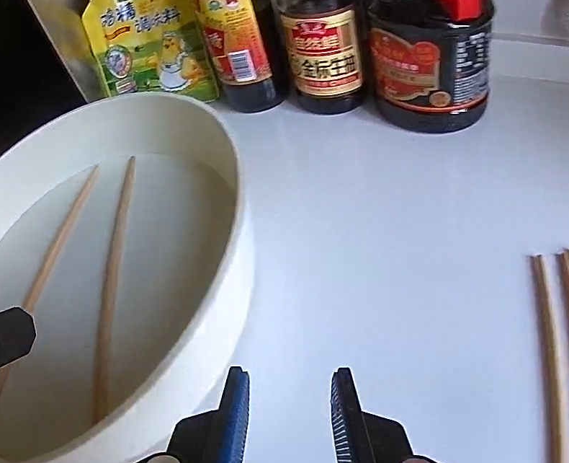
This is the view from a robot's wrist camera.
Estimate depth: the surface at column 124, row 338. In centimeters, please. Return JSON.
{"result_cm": 25.5}

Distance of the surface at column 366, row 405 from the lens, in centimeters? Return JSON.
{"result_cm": 22.5}

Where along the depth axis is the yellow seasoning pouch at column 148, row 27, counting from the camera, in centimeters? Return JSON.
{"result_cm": 39.8}

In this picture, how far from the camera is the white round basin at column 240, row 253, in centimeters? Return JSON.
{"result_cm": 21.5}

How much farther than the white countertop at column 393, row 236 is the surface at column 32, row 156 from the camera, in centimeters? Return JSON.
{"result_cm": 5.5}

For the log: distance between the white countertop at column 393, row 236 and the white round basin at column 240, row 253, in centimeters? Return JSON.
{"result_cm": 12.1}

